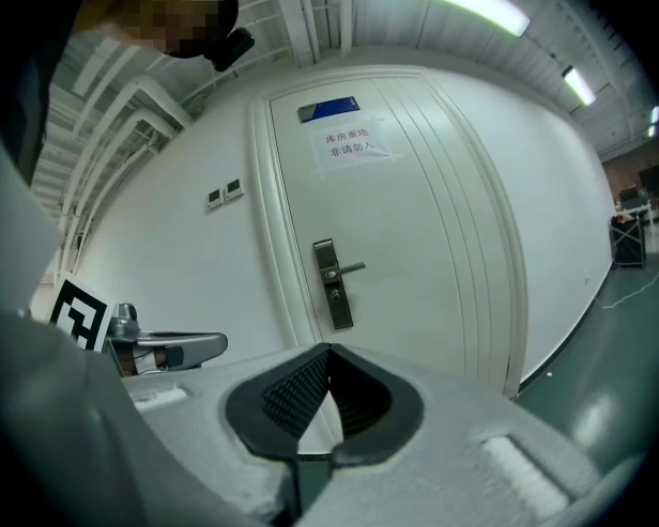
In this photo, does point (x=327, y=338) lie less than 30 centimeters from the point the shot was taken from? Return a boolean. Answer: False
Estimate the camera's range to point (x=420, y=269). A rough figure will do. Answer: About 55 centimeters.
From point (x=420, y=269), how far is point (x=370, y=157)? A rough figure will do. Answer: About 48 centimeters.
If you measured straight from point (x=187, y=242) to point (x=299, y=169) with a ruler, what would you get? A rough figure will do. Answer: About 62 centimeters.
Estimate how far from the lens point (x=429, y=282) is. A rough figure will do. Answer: About 54 centimeters.
